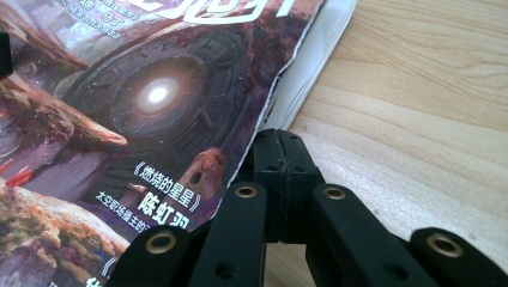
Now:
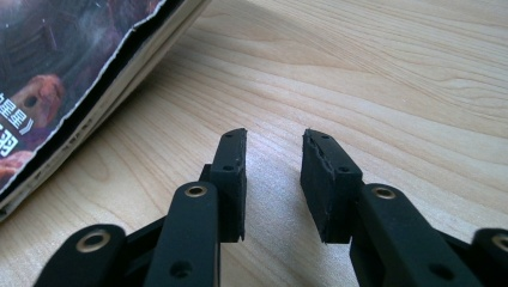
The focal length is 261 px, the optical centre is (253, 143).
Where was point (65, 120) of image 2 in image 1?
moved
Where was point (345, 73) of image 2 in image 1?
[354, 66]
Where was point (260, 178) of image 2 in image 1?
hidden
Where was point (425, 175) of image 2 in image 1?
[442, 186]
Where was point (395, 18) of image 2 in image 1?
out of view
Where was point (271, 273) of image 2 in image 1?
out of view
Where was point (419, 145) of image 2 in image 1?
[436, 150]
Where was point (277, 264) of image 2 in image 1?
out of view
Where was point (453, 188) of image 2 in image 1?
[472, 200]
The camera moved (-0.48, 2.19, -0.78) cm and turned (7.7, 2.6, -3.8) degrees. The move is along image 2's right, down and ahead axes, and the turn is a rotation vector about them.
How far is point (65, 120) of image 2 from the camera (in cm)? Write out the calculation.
In image 1: it moved, so can't triangulate
Estimated depth ≈ 9.5 cm
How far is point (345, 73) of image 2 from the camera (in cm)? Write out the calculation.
In image 1: (354, 66)
Lens distortion: small
With the camera's turn undone = (354, 66) rotated by (-7.7, -2.6, 3.8) degrees = (342, 110)
Disparity in y = 110 - 73 = 37 px
Pixels from centre = 110 - 143 = -33 px
Depth = (focal length * move down - pixels from centre * move ahead) / disparity = (261 * 2.19 - (-33) * (-0.78)) / 37 = (571.59 - 25.74) / 37 = 545.85 / 37 = 14.8 cm
